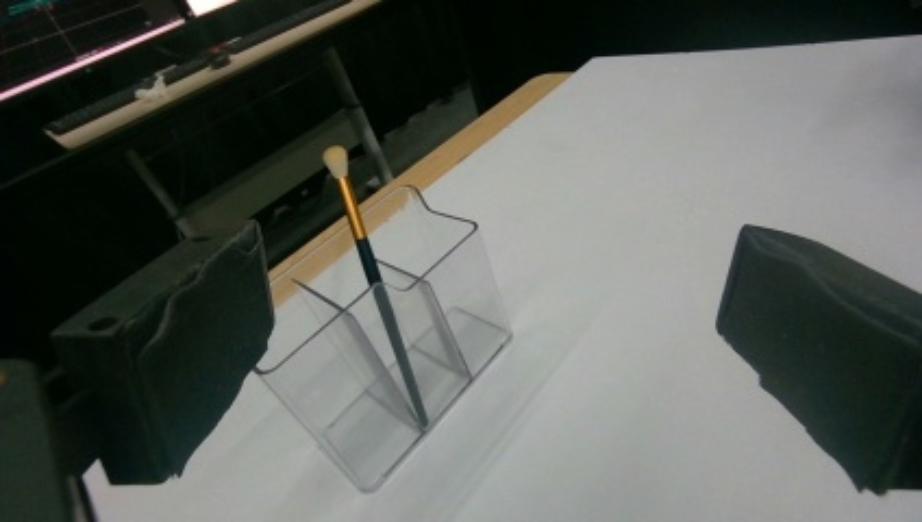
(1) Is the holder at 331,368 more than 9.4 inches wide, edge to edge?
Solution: no
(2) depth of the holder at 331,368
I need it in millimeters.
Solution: 204 millimeters
